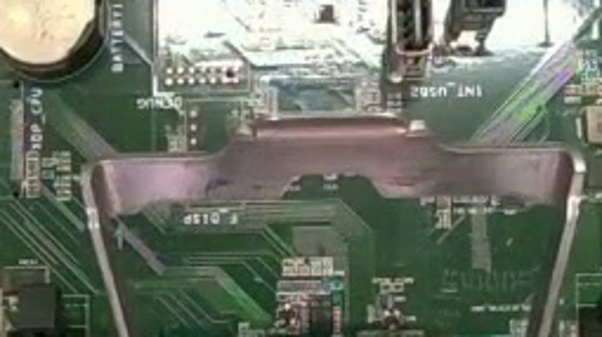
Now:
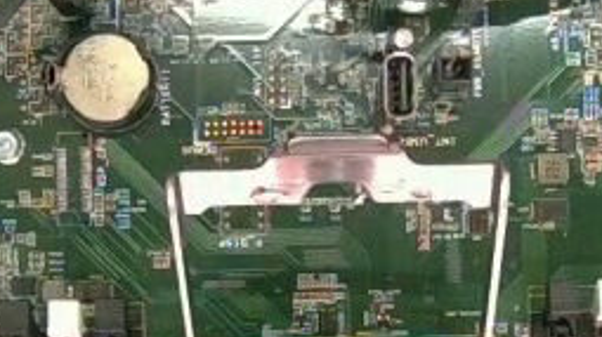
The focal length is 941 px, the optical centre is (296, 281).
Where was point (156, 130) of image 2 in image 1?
[106, 78]
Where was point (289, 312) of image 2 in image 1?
[271, 306]
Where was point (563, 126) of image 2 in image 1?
out of view
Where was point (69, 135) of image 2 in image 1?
out of view
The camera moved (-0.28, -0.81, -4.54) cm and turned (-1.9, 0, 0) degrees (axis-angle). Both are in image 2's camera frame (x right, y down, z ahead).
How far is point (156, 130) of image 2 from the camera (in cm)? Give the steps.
Same point in image 1: (106, 78)
Lens distortion: small
Without the rotation = (106, 78) rotated by (1.9, 0, 0) degrees = (105, 45)
Shift in y = 45 − 130 = -85 px
Pixels from centre = 45 − 281 = -236 px
Depth = (focal length × move down − pixels from centre × move ahead) / shift = (941 × (-0.81) − (-236) × (-4.54)) / (-85) = (-762.21 − 1071.44) / (-85) = -1833.65 / (-85) = 21.6 cm
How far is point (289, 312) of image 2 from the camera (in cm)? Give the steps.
Same point in image 1: (271, 306)
Lens distortion: small
Without the rotation = (271, 306) rotated by (1.9, 0, 0) degrees = (271, 275)
Shift in y = 275 − 312 = -37 px
Pixels from centre = 275 − 281 = -6 px
Depth = (focal length × move down − pixels from centre × move ahead) / shift = (941 × (-0.81) − (-6) × (-4.54)) / (-37) = (-762.21 − 27.24) / (-37) = -789.45 / (-37) = 21.3 cm
